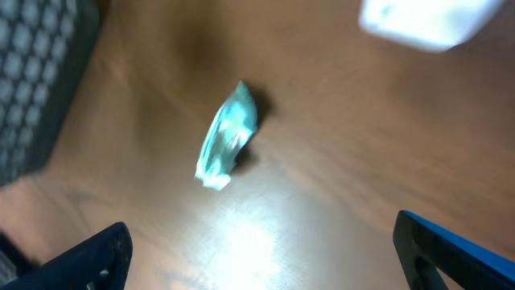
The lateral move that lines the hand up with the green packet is 2.4 centimetres to the left.
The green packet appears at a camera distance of 28.2 centimetres.
